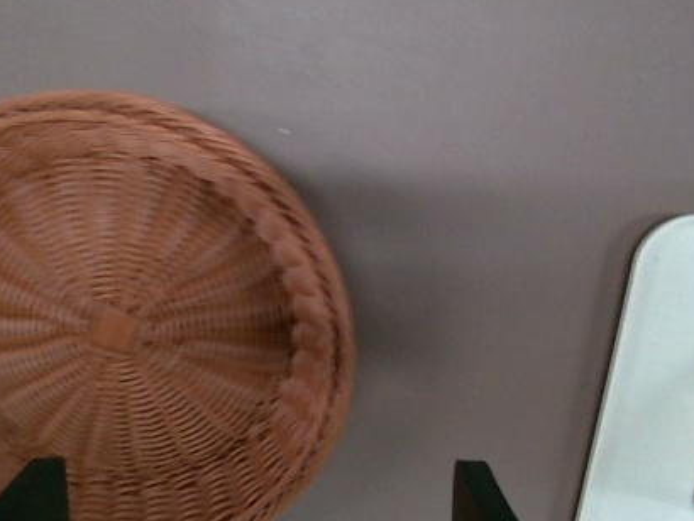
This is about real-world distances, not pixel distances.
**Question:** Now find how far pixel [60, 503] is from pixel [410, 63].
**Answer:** ~31.4 centimeters.

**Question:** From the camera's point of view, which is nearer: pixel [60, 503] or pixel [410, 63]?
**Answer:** Pixel [60, 503].

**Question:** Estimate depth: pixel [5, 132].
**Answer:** ~34.1 centimeters.

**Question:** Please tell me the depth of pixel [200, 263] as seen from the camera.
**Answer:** ~39.9 centimeters.

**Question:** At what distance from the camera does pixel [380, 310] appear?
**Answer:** ~42.4 centimeters.

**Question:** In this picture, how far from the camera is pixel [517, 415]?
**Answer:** ~44.4 centimeters.

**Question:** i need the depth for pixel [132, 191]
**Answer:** ~38.8 centimeters.

